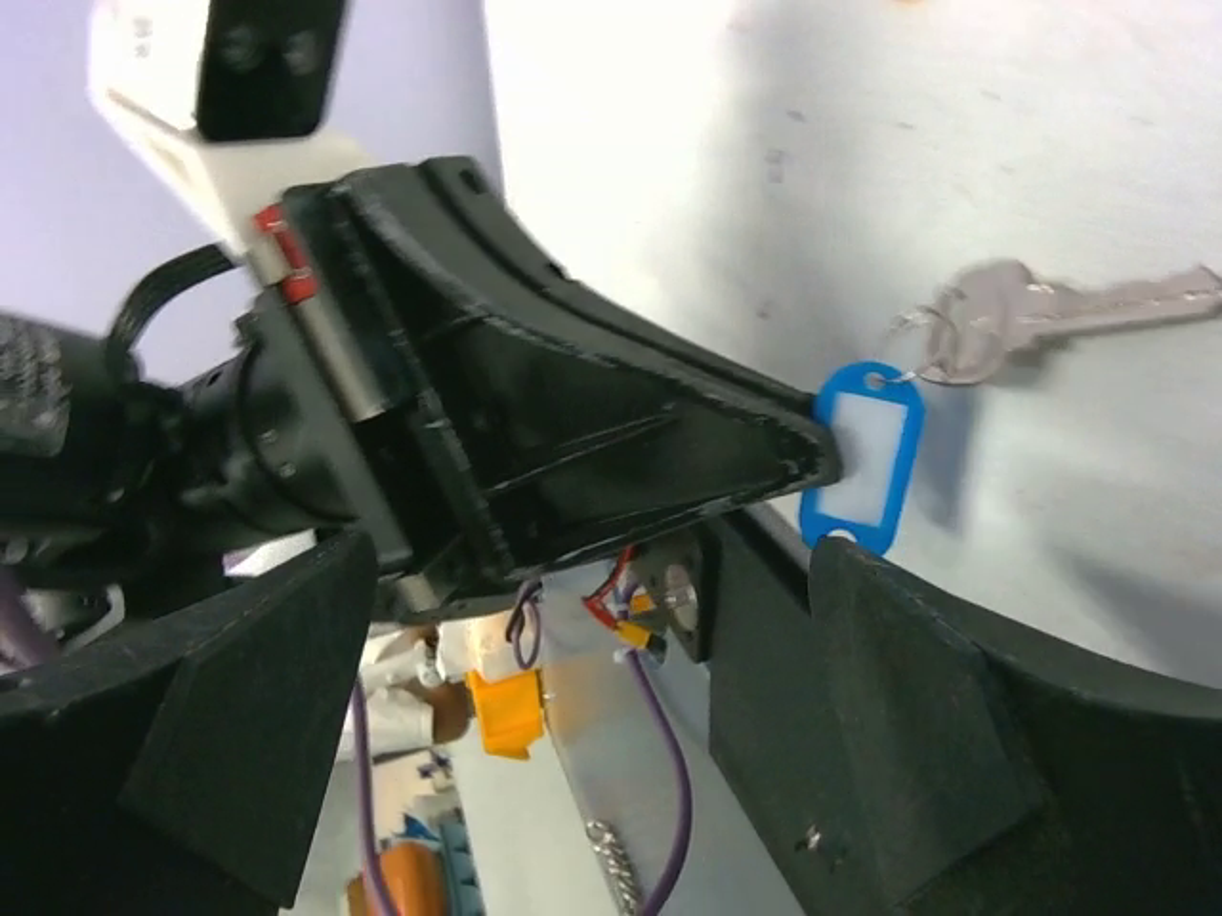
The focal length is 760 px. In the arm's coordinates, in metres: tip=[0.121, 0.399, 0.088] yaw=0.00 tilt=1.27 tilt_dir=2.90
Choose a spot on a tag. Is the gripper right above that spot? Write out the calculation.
Tag: at (869, 458)
Spot straight below the gripper: (887, 484)
Gap right in the image ≈ -0.003 m
Gap up in the image ≈ 0.005 m
Image right, in the arm's axes = (cos(yaw), sin(yaw)) = (cos(0.00), sin(0.00)) = (1.000, 0.000)
Image up, in the arm's axes = (-sin(yaw), cos(yaw)) = (0.000, 1.000)
Move = gap right × image right + gap up × image up = -0.003 × (1.000, 0.000) + 0.005 × (0.000, 1.000) = (-0.003, 0.005) m
Goal = tip + move = (0.121, 0.399) + (-0.003, 0.005) = (0.118, 0.404) m
Length of the move = √((-0.003)² + 0.005²) = 0.006 m
Lined up (within 0.02 m)? 0.006 < 0.02, so yes
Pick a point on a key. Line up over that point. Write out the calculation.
Key: at (1072, 310)
Spot straight below the gripper: (887, 484)
Gap right in the image ≈ 0.014 m
Gap up in the image ≈ 0.046 m
Image right, in the arm's axes = (cos(yaw), sin(yaw)) = (cos(0.00), sin(0.00)) = (1.000, 0.000)
Image up, in the arm's axes = (-sin(yaw), cos(yaw)) = (0.000, 1.000)
Move = gap right × image right + gap up × image up = 0.014 × (1.000, 0.000) + 0.046 × (0.000, 1.000) = (0.014, 0.046) m
Goal = tip + move = (0.121, 0.399) + (0.014, 0.046) = (0.135, 0.445) m
Length of the move = √(0.014² + 0.046²) = 0.048 m
Lined up before moving (within 0.02 m)? 0.048 ≥ 0.02, so no
